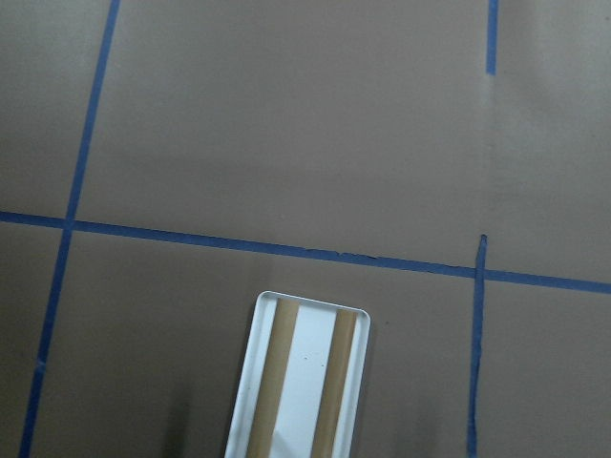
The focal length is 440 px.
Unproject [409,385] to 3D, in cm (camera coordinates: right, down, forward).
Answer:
(9.4, 14.0, 40.5)

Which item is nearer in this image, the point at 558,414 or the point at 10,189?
the point at 558,414

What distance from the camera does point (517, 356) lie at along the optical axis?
407mm

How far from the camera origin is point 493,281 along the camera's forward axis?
0.419 metres

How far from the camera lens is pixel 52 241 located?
43.3cm

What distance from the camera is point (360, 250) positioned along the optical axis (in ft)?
1.400

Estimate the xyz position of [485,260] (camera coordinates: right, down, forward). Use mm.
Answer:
(171, 27, 423)

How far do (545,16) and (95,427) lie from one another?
23.80 inches

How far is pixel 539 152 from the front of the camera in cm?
44.0

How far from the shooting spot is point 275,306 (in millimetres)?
419

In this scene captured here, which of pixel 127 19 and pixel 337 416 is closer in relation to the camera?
pixel 337 416

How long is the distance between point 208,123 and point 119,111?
93mm

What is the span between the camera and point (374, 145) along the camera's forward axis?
0.444m

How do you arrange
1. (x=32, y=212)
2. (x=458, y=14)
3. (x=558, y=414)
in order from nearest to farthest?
(x=558, y=414) → (x=32, y=212) → (x=458, y=14)

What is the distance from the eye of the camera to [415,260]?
0.424 metres

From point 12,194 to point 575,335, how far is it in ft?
1.833

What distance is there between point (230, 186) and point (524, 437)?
0.357 metres

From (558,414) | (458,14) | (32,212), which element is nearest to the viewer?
(558,414)

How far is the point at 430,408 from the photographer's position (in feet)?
1.315

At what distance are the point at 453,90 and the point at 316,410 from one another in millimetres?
341

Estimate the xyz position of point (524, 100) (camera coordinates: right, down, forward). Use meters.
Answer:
(0.222, -0.133, 0.450)

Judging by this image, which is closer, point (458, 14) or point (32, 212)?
point (32, 212)

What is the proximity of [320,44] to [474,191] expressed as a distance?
21.8 cm
